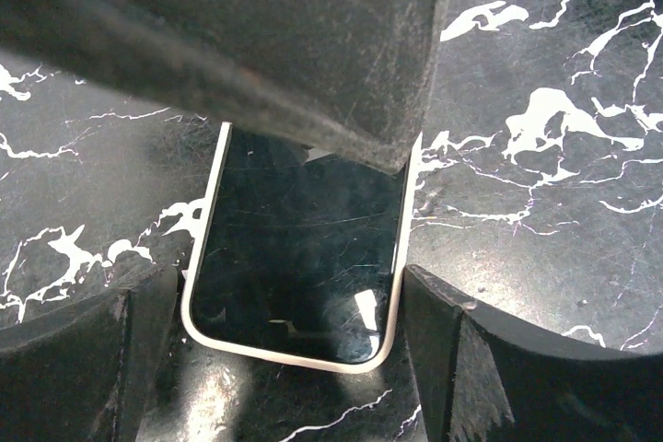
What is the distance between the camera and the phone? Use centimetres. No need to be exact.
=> 15 cm
